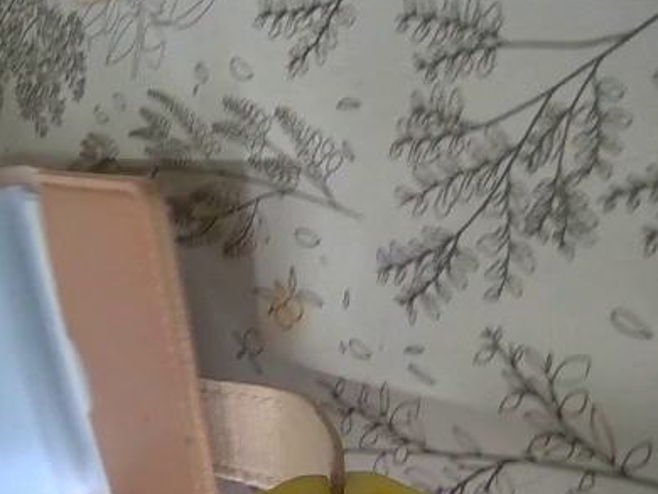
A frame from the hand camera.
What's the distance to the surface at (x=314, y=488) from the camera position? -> 8.4 cm
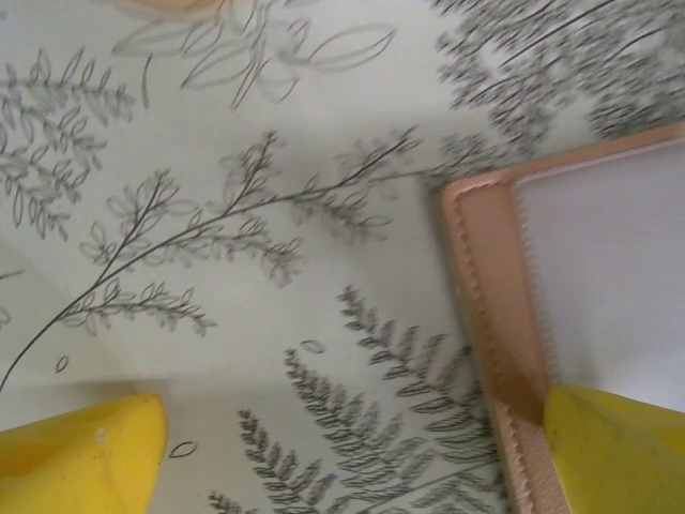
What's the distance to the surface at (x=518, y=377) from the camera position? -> 9.9 cm
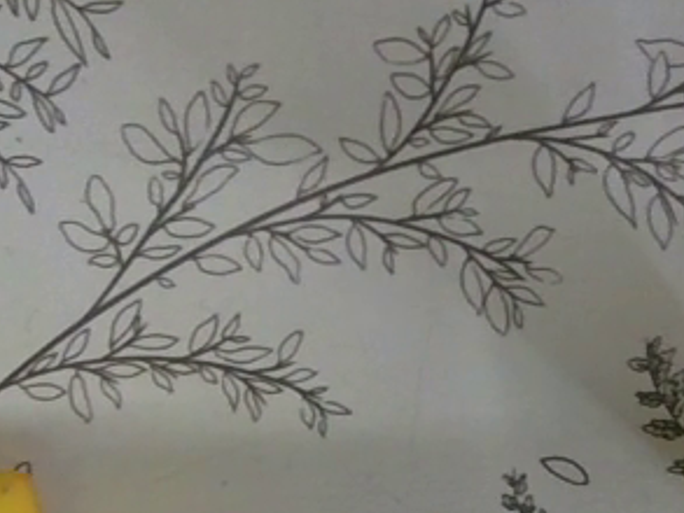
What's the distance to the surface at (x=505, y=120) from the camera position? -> 9.1 cm
